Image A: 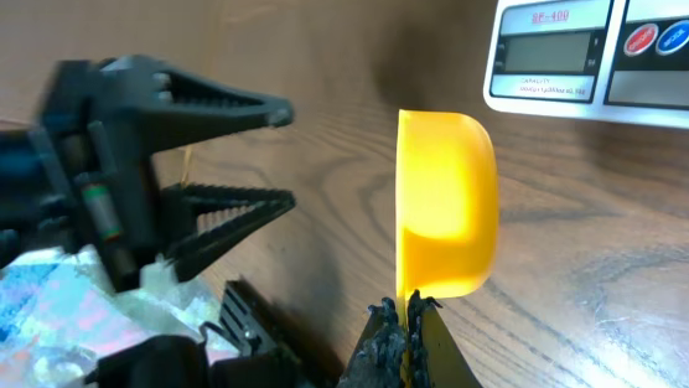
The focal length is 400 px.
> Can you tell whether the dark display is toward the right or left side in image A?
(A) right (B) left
(A) right
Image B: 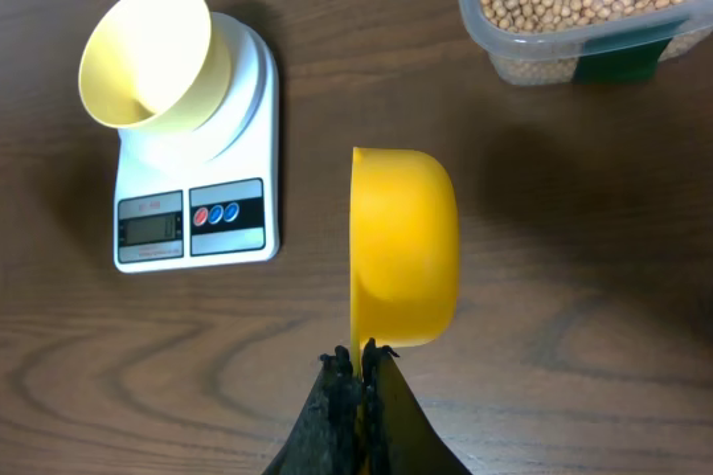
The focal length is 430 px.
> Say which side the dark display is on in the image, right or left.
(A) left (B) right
(A) left
